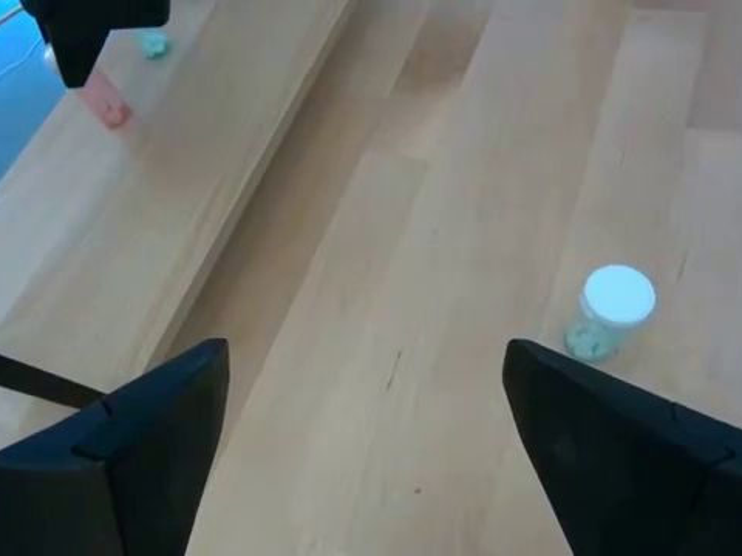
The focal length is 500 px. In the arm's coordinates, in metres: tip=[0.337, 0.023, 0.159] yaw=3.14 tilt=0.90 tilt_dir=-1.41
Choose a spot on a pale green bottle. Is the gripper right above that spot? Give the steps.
Pale green bottle: at (612, 311)
Going straight down, the gripper lands at: (409, 487)
Error right in the image: about 0.092 m
Error up in the image: about 0.054 m
Image right, in the arm's axes = (cos(yaw), sin(yaw)) = (cos(3.14), sin(3.14)) = (-1.000, 0.002)
Image up, in the arm's axes = (-sin(yaw), cos(yaw)) = (-0.002, -1.000)
Move = error right * image right + error up * image up = 0.092 * (-1.000, 0.002) + 0.054 * (-0.002, -1.000) = (-0.092, -0.054) m
Target = tip + move = (0.337, 0.023) + (-0.092, -0.054) = (0.245, -0.031) m
Length of the move = sqrt((-0.092)^2 + (-0.054)^2) = 0.107 m
Lined up (within 0.02 m)? 0.107 >= 0.02, so no
